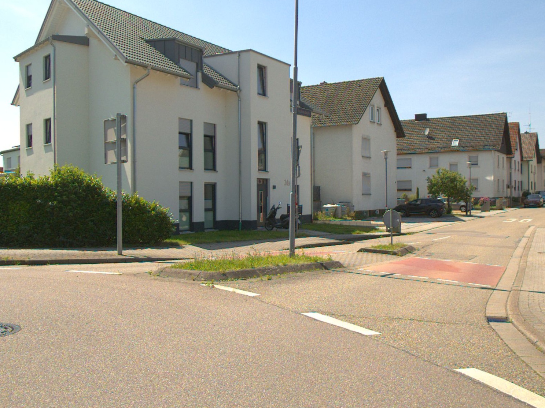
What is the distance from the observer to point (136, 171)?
24.5 m

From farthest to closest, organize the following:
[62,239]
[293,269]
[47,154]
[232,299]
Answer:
[47,154] → [62,239] → [293,269] → [232,299]

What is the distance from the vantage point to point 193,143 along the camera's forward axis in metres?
27.9

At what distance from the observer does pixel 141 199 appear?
813 inches

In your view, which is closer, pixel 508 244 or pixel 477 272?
pixel 477 272

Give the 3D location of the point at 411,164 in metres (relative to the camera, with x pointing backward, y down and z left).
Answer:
(-76.47, -4.84, -17.89)

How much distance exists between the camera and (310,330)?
708 cm

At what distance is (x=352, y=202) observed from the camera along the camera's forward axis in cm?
4460

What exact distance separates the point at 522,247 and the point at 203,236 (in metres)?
12.4

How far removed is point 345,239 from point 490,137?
53.7m

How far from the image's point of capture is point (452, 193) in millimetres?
51498

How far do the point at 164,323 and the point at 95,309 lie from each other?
131 cm

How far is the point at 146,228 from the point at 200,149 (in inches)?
342

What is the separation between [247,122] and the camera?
96.7ft

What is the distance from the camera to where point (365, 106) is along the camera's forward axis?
45.4 meters

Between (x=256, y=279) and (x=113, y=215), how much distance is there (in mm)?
9432

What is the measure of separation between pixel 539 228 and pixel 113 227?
2503 cm

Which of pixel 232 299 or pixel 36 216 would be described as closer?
pixel 232 299

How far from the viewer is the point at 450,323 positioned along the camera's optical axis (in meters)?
7.91

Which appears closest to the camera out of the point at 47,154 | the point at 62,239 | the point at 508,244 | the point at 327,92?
the point at 62,239

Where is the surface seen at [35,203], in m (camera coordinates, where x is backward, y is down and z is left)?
(-18.68, -0.03, 7.51)

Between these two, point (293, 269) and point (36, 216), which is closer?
point (293, 269)

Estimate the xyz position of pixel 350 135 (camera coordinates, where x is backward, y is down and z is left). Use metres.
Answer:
(-44.61, -4.92, -5.88)
